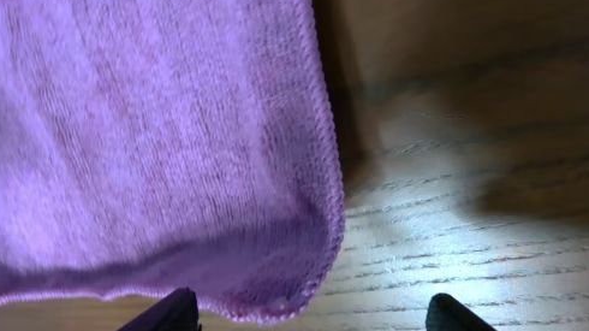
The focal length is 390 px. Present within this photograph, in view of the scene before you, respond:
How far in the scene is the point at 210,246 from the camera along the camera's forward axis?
0.150m

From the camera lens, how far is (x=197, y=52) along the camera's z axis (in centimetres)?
13.1

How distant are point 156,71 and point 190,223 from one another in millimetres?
58

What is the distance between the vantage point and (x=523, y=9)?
0.089m

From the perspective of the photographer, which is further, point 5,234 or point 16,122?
point 5,234

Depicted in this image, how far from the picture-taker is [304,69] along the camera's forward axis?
0.110 metres

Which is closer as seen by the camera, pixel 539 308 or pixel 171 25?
pixel 539 308

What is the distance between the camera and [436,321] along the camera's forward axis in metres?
0.086

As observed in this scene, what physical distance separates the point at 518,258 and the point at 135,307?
0.582 feet

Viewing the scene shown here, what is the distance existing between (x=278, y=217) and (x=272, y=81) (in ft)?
0.146

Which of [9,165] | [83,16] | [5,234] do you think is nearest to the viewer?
[83,16]

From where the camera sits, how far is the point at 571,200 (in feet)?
0.313

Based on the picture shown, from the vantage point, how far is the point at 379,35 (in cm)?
10.6

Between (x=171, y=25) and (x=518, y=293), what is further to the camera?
(x=171, y=25)

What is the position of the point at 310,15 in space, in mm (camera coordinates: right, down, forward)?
(5, -40, 107)

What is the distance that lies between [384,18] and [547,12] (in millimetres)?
38

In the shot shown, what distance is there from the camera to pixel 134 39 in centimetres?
14.2

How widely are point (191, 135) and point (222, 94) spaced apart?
2.1cm

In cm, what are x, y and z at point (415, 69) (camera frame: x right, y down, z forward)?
(3.2, -2.6, 10.4)

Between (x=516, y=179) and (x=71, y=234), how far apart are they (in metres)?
0.200

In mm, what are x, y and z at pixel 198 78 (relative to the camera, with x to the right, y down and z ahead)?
(-32, -29, 134)

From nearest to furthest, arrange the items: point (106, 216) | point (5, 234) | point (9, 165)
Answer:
point (106, 216) < point (9, 165) < point (5, 234)

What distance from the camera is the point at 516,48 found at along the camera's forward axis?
92 millimetres
